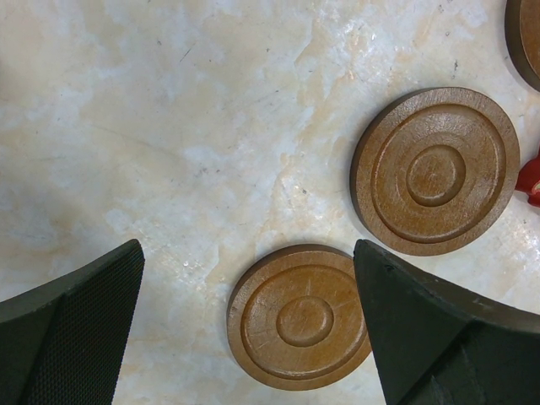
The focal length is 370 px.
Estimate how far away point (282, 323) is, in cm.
25.2
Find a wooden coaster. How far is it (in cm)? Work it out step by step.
Position in the image: (437, 155)
Edge pixels: (372, 232), (498, 106)
Apparent size = √((498 − 372)² + (232 − 106)²) = 178 px
Real size ≈ 10.8 cm
Distance from the camera = focal length × real size / apparent size = 370 × 10.8 / 178 = 22.4 cm
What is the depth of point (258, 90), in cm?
21.7
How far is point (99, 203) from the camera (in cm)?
22.4
